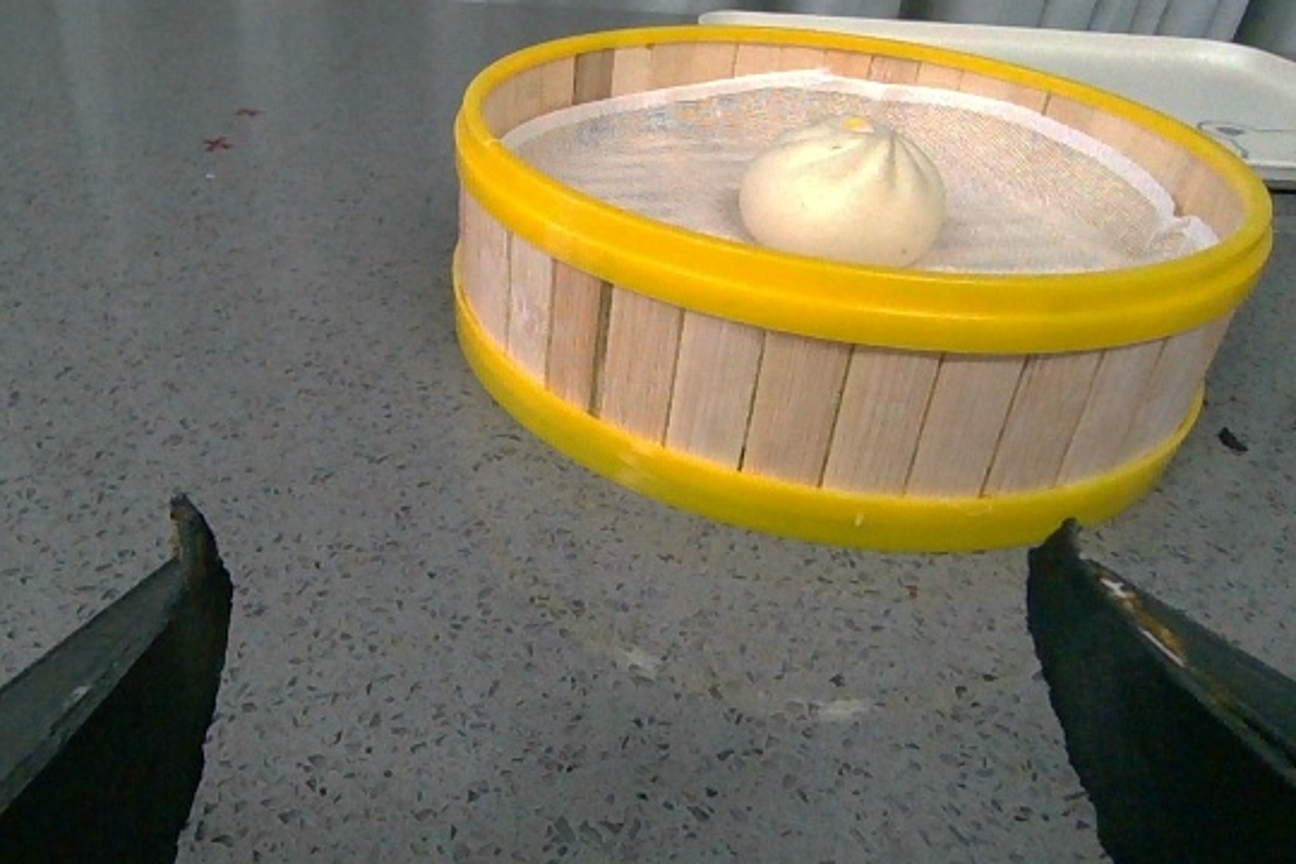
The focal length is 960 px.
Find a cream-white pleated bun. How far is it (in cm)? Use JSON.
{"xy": [846, 188], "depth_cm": 26.2}
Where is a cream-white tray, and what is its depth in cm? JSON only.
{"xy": [1184, 73], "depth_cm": 64.4}
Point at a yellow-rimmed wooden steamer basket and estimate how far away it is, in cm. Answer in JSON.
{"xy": [824, 397], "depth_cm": 19.9}
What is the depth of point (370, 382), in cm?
26.5
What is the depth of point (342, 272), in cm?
32.1
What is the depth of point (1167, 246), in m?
0.27
